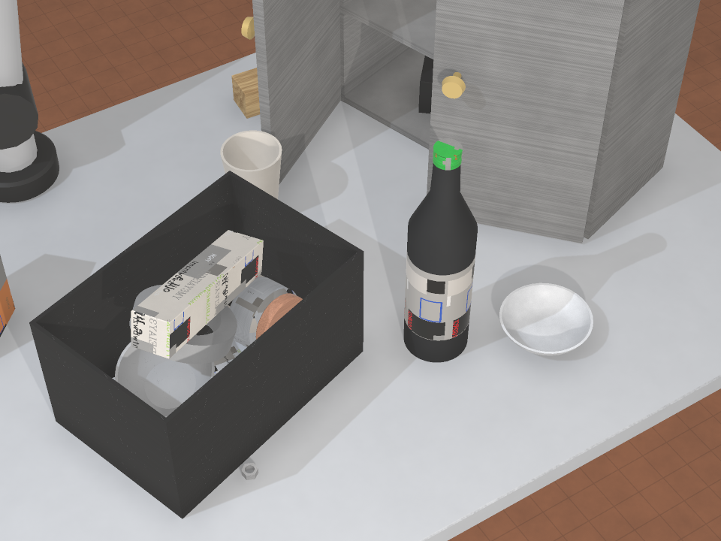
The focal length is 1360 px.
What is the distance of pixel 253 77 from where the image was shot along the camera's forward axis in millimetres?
1870

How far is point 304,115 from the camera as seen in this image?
1791mm

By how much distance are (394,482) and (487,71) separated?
0.478 meters

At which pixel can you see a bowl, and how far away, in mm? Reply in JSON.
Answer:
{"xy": [546, 318], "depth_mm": 1626}

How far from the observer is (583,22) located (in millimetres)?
1475

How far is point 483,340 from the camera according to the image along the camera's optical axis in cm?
160.8

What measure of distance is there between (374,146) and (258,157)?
0.193 metres

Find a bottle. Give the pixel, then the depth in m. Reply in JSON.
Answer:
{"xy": [440, 263], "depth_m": 1.461}

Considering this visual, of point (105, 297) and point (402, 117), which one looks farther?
point (402, 117)

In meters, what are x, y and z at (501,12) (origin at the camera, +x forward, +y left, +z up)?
(1.495, -0.155, 0.284)

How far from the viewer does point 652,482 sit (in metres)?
2.469

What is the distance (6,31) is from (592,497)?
1.373 m

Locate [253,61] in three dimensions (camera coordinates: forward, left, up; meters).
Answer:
(1.966, 0.155, 0.303)

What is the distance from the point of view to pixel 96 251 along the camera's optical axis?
67.17 inches

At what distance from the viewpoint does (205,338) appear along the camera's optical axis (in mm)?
1415

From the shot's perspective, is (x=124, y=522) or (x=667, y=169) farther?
(x=667, y=169)

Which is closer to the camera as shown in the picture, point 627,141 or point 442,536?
point 442,536

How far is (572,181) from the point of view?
1643 millimetres

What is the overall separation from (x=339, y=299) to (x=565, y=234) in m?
0.371
